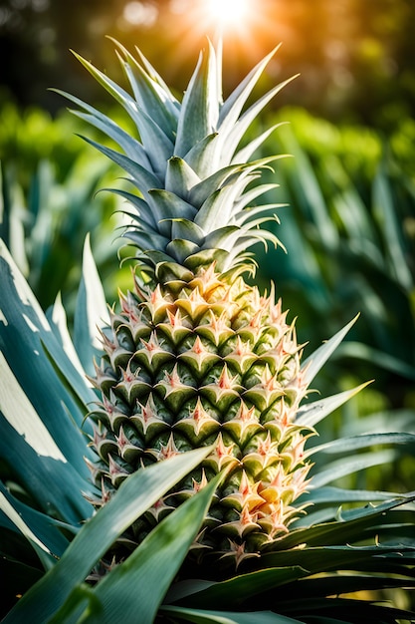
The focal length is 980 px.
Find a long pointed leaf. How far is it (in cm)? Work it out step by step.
Position in the image: (152, 564)
Edges: (105, 623), (221, 475)
Span in the image = sqrt((221 - 105)**2 + (623 - 475)**2) = 188 px
Real span ~ 9.1 cm
Distance from the camera = focal length * real span / span in the image = 980 * 9.1 / 188 = 47.4 cm
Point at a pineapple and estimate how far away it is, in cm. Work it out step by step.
Position in the image: (199, 315)
Edges: (203, 52), (223, 558)
Span in the image = sqrt((223 - 203)**2 + (558 - 52)**2) = 506 px
Real span ~ 30.7 cm
Distance from the camera = focal length * real span / span in the image = 980 * 30.7 / 506 = 59.5 cm
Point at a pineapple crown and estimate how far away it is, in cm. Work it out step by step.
Position in the image: (188, 164)
Edges: (136, 49), (222, 270)
Span in the image = sqrt((222 - 136)**2 + (270 - 49)**2) = 237 px
Real span ~ 14.7 cm
Distance from the camera = focal length * real span / span in the image = 980 * 14.7 / 237 = 60.8 cm
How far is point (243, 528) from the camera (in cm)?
57.7
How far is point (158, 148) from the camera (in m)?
0.61
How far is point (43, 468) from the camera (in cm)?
62.2
